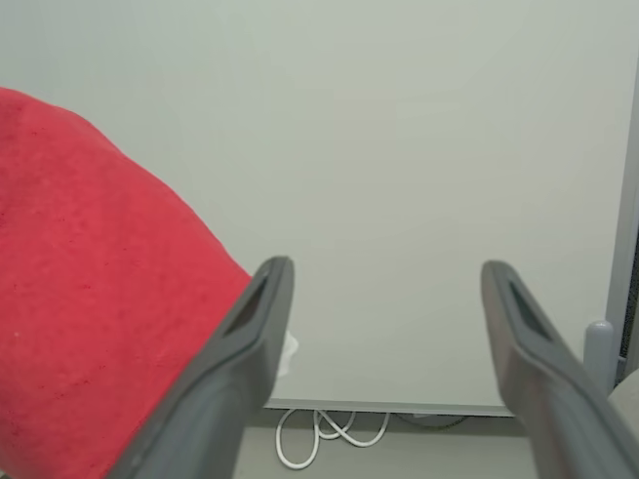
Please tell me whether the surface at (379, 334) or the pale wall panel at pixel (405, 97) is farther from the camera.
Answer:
I'd go with the surface at (379, 334).
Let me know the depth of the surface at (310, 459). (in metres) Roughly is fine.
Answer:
Looks like 0.80 metres.
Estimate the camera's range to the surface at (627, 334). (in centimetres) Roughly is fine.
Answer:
Roughly 66 centimetres.
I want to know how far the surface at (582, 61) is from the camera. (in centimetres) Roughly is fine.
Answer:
Somewhere near 55 centimetres.
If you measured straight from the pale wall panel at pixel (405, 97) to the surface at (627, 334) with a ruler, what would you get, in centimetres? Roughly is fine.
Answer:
Approximately 49 centimetres.
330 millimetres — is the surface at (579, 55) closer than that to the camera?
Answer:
no
